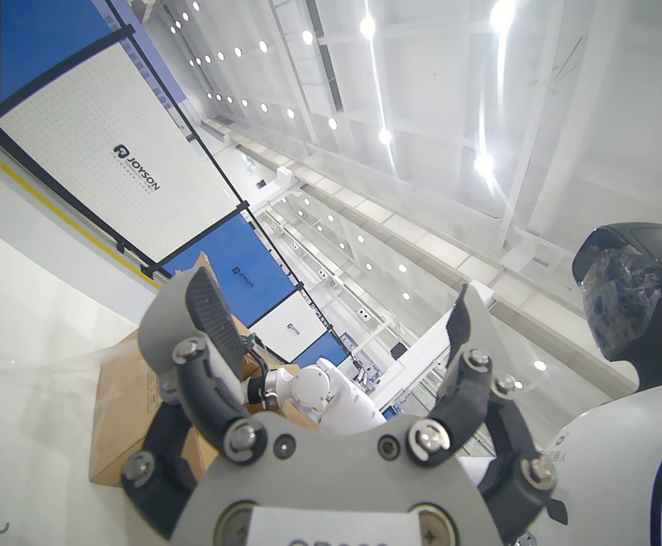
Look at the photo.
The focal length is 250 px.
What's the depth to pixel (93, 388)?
Approximately 375 mm.
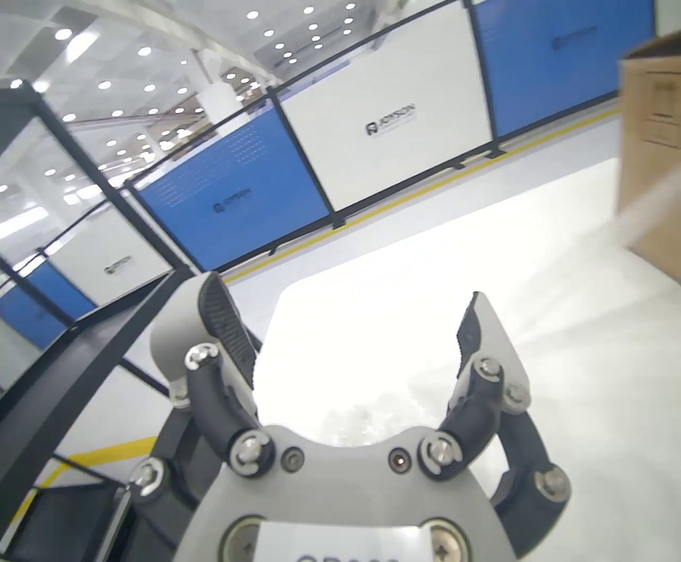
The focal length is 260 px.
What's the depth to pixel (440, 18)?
Approximately 1597 mm.
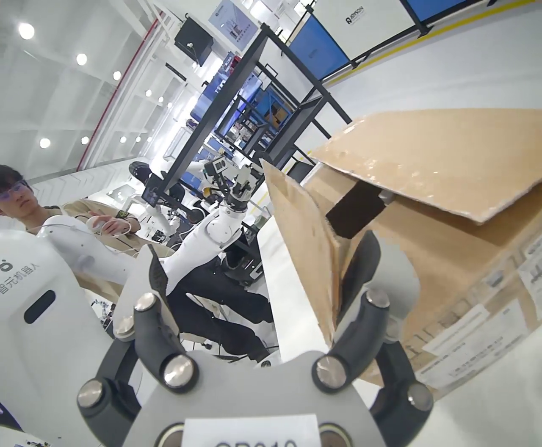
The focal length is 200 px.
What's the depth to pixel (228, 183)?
Approximately 588 mm.
